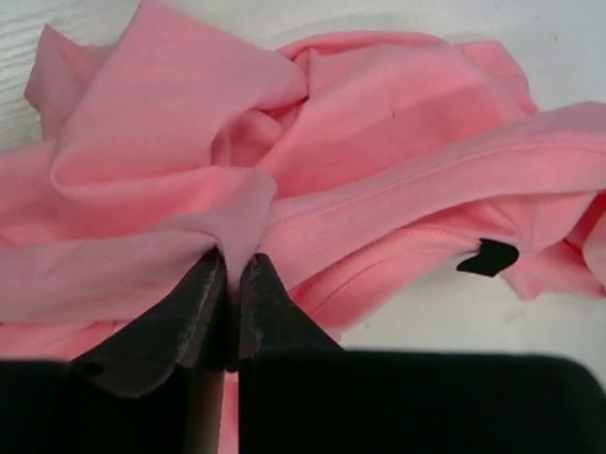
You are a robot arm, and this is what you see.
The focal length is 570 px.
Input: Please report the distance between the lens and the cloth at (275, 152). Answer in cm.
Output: The camera is 21.7 cm from the cloth at (275, 152).
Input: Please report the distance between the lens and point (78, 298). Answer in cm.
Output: The camera is 15.1 cm from point (78, 298).
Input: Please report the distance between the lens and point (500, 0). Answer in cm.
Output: The camera is 32.3 cm from point (500, 0).
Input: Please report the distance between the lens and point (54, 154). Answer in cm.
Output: The camera is 18.1 cm from point (54, 154).
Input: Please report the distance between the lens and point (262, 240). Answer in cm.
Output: The camera is 15.6 cm from point (262, 240).
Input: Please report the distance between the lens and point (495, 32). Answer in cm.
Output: The camera is 32.3 cm from point (495, 32).
